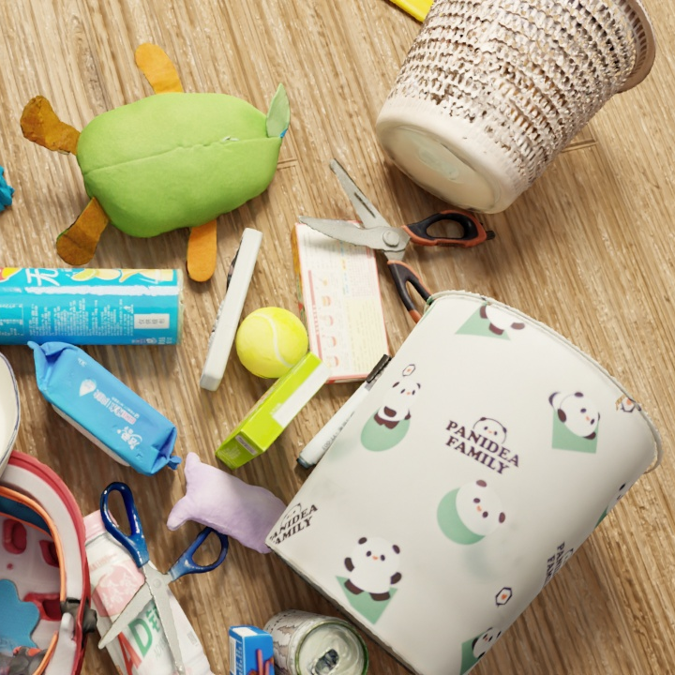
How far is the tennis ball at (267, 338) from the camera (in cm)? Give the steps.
Endpoints: (234, 342), (309, 342)
Actual size ≈ 6.8 cm
Apparent size = 309 − 234 = 75 px
Focal length ≈ 860 px
Distance = focal length × actual size ÷ apparent size = 860 × 6.8 ÷ 75 = 78.0 cm
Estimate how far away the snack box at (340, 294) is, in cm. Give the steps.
Endpoints: (304, 224), (330, 384)
Actual size ≈ 15.5 cm
Apparent size = √((330 − 304)² + (384 − 224)²) = 162 px
Distance = focal length × actual size ÷ apparent size = 860 × 15.5 ÷ 162 = 82.3 cm
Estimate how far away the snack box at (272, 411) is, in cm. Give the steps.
Endpoints: (319, 358), (226, 466)
Actual size ≈ 11.9 cm
Apparent size = √((319 − 226)² + (466 − 358)²) = 143 px
Distance = focal length × actual size ÷ apparent size = 860 × 11.9 ÷ 143 = 71.6 cm
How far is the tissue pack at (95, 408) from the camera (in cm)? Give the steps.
Endpoints: (27, 344), (177, 466)
Actual size ≈ 16.4 cm
Apparent size = √((177 − 27)² + (466 − 344)²) = 193 px
Distance = focal length × actual size ÷ apparent size = 860 × 16.4 ÷ 193 = 73.1 cm
